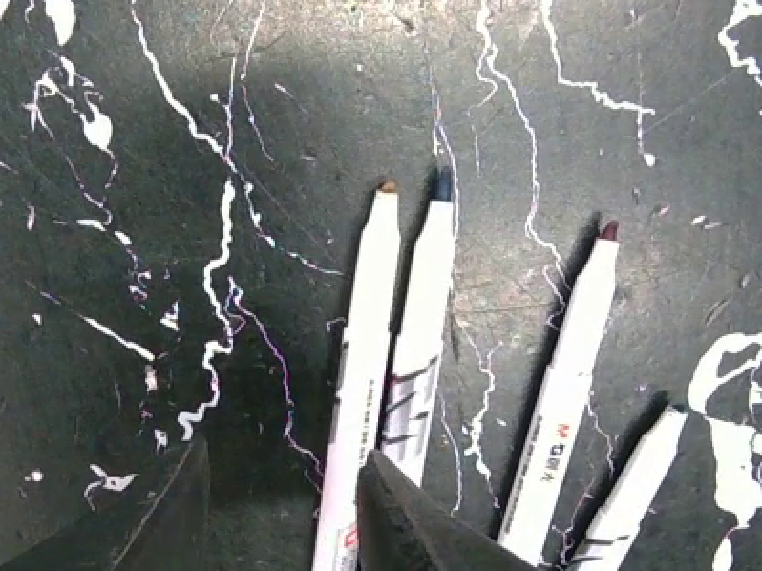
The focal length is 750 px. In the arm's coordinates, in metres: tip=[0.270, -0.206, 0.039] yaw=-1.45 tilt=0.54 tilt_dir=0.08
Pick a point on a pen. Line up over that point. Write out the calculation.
Pen: pixel (367, 331)
Going straight down, the gripper lands at: (278, 412)
Offset right in the image ≈ 0.019 m
Offset up in the image ≈ 0.022 m
Image right, in the arm's axes = (cos(yaw), sin(yaw)) = (cos(-1.45), sin(-1.45)) = (0.121, -0.993)
Image up, in the arm's axes = (-sin(yaw), cos(yaw)) = (0.993, 0.121)
Move = offset right · image right + offset up · image up = 0.019 · (0.121, -0.993) + 0.022 · (0.993, 0.121) = (0.024, -0.016) m
Goal = tip + move = (0.270, -0.206) + (0.024, -0.016) = (0.294, -0.222) m
Length of the move = √(0.024² + (-0.016)²) = 0.029 m
Lined up before moving (within 0.02 m)? 0.029 ≥ 0.02, so no
